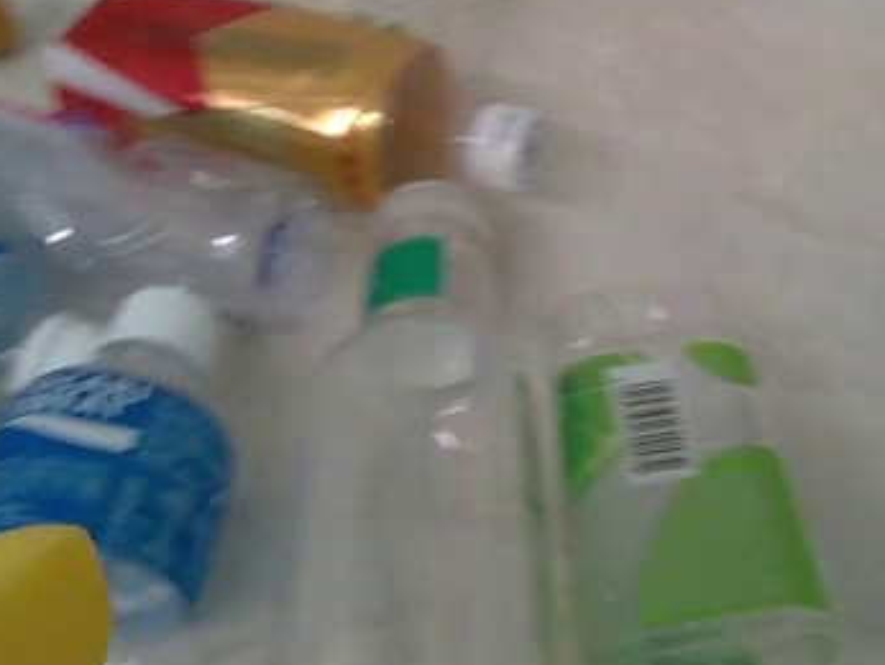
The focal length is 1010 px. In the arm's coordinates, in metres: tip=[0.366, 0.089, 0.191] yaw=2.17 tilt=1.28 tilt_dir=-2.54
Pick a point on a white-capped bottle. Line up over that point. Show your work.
White-capped bottle: pixel (106, 446)
Where the gripper would land: below the picture
Offset right in the picture ≈ -0.124 m
Offset up in the picture ≈ 0.095 m
Picture right, in the arm's axes = (cos(yaw), sin(yaw)) = (cos(2.17), sin(2.17)) = (-0.564, 0.826)
Picture up, in the arm's axes = (-sin(yaw), cos(yaw)) = (-0.826, -0.564)
Move = offset right · picture right + offset up · picture up = -0.124 · (-0.564, 0.826) + 0.095 · (-0.826, -0.564) = (-0.009, -0.156) m
Target = tip + move = (0.366, 0.089) + (-0.009, -0.156) = (0.357, -0.067) m
Length of the move = √((-0.009)² + (-0.156)²) = 0.156 m
Lined up before moving (within 0.02 m)? 0.156 ≥ 0.02, so no
